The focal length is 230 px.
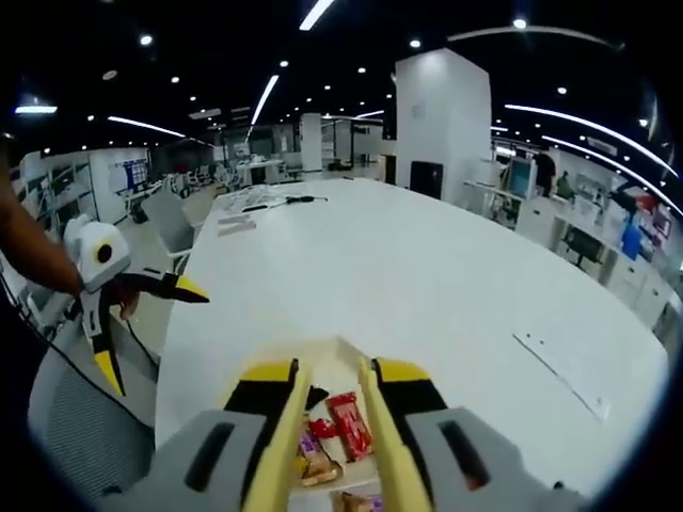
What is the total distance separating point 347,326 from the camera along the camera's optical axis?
0.35 meters

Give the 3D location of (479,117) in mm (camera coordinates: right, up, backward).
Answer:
(1957, 1989, -2149)

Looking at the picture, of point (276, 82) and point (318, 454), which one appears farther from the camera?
point (276, 82)

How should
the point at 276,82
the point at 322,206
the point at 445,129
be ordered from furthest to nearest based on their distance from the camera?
the point at 276,82, the point at 445,129, the point at 322,206

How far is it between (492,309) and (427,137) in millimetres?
2828

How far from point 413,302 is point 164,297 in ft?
1.33

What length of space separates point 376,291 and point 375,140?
20.479ft

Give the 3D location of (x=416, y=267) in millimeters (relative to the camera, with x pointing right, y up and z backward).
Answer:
(188, -12, -512)

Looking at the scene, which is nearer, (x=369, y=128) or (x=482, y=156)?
(x=482, y=156)

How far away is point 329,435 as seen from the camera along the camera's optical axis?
0.18 m

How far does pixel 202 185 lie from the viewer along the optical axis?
5.41 m

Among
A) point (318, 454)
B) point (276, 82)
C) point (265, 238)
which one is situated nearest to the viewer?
point (318, 454)

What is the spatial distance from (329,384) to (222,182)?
637.1cm

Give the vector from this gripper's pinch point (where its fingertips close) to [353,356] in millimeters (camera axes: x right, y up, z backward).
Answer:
(9, -66, -143)

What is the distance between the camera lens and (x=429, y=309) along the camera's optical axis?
1.247 ft

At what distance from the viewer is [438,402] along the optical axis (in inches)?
2.54

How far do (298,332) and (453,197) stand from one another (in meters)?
2.81

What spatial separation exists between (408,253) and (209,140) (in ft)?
22.77

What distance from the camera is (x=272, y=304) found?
0.40 metres

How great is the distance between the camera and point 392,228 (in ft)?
2.39

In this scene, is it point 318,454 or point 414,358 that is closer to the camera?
point 318,454

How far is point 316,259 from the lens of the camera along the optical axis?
55.0 centimetres

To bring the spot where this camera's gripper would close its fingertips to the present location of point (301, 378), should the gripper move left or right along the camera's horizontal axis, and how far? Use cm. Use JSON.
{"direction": "left", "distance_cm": 2.6}

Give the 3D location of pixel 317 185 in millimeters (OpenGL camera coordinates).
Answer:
(-140, 538, -1503)

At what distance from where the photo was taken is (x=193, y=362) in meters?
0.27

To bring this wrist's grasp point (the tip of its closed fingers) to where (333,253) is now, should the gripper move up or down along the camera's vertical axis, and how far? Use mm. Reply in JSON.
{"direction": "up", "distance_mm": 78}

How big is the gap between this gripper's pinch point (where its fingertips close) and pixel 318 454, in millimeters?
132
